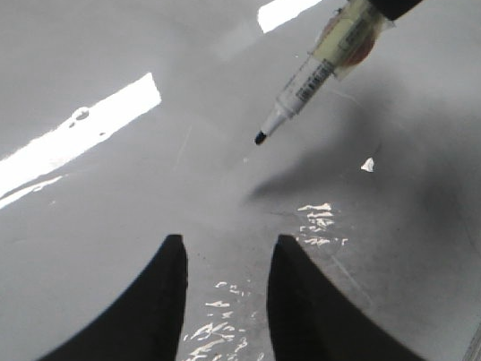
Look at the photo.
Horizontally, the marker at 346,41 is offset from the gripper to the right.
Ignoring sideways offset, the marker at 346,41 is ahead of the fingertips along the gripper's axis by 12 centimeters.
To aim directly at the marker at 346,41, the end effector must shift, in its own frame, up.
